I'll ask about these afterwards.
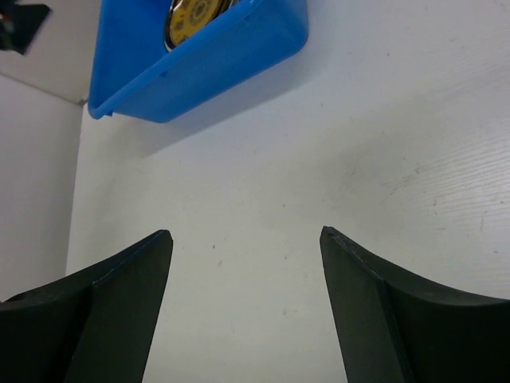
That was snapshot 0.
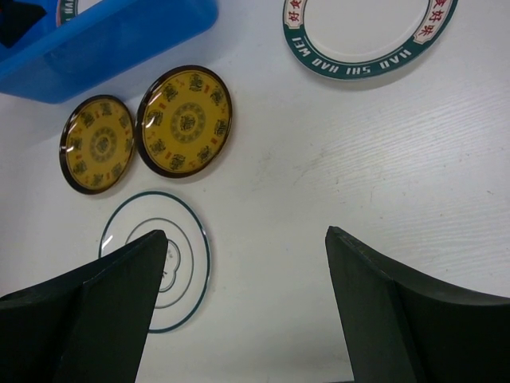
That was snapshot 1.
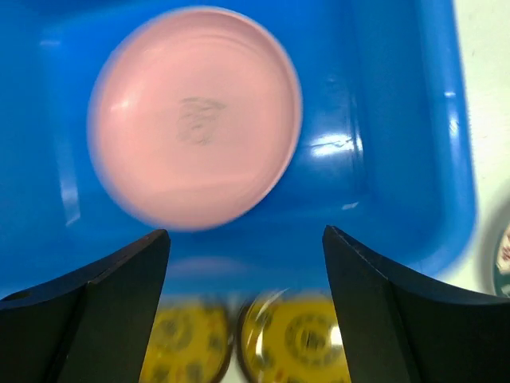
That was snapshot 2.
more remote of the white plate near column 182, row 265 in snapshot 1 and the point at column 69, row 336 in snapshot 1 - the white plate near column 182, row 265 in snapshot 1
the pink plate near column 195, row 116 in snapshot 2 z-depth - 315 millimeters
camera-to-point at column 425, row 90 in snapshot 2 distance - 182 millimeters
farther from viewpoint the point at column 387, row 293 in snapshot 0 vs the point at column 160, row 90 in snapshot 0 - the point at column 160, row 90 in snapshot 0
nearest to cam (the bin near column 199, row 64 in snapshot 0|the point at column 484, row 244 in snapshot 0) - the point at column 484, row 244 in snapshot 0
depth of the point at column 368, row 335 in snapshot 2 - 91 millimeters
